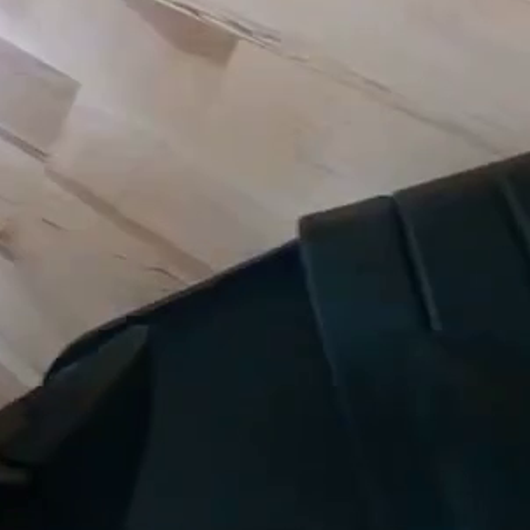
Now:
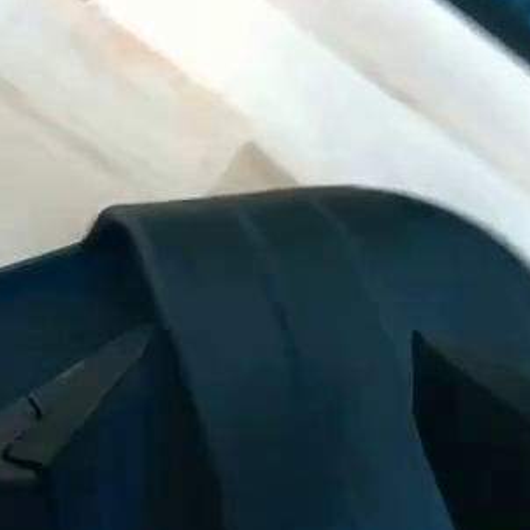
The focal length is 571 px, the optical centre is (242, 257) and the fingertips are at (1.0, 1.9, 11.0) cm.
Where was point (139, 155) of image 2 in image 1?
[517, 121]
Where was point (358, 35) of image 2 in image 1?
out of view
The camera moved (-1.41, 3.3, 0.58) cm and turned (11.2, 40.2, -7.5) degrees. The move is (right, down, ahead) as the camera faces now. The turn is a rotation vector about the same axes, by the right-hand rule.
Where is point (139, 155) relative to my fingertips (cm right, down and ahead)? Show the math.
Match in image 1: (517, 121)
Lens distortion: small
Corrected for the turn = (517, 121) rotated by (-11.2, -40.2, 7.5) degrees = (100, 253)
Parallax in y = 253 − 155 = 98 px
Pixels from centre = 253 − 257 = -4 px
Depth = (focal length × move down − pixels from centre × move ahead) ÷ parallax = (571 × 3.3 − (-4) × 0.58) ÷ 98 = (1884.3 − (-2.32)) ÷ 98 = 1886.62 ÷ 98 = 19.3 cm
Right of the camera = (x − centre x) × depth ÷ focal length = (139 − 242) × 19.3 ÷ 571 = -3.5 cm
Down from the camera = (y − centre y) × depth ÷ focal length = (155 − 257) × 19.3 ÷ 571 = -3.4 cm
Offset = (right, down, depth) − fingertips = (-3.5, -3.4, 19.3) − (1.0, 1.9, 11.0) = (-4.5, -5.3, 8.3) cm
Is that point where the fingertips would close? no
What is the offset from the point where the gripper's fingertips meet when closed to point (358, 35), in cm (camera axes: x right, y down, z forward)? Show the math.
Match in image 1: out of view, so can't triangulate
Depth ≈ 22.6 cm
Right of the camera = (x − centre x) × depth ÷ focal length = (358 − 242) × 22.6 ÷ 571 = 4.6 cm
Down from the camera = (y − centre y) × depth ÷ focal length = (35 − 257) × 22.6 ÷ 571 = -8.8 cm
Offset = (right, down, depth) − fingertips = (4.6, -8.8, 22.6) − (1.0, 1.9, 11.0) = (3.6, -10.7, 11.6) cm
Is that point where the fingertips would close? no
